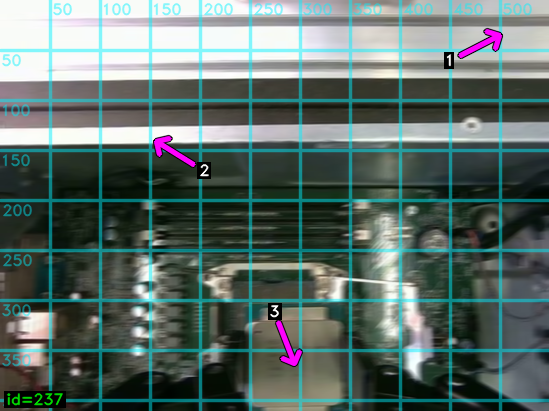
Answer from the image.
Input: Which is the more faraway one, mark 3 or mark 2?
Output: mark 3
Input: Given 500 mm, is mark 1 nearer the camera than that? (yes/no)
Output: yes
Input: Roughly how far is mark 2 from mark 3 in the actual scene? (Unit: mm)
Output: approx. 107 mm
